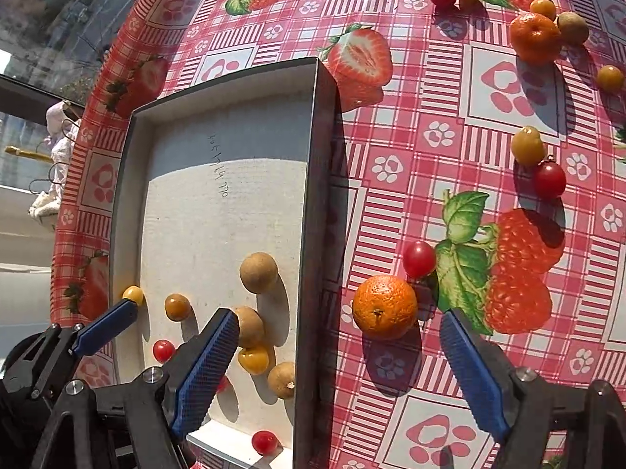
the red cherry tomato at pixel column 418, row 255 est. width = 0.019 m
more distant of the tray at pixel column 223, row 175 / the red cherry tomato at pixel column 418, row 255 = the tray
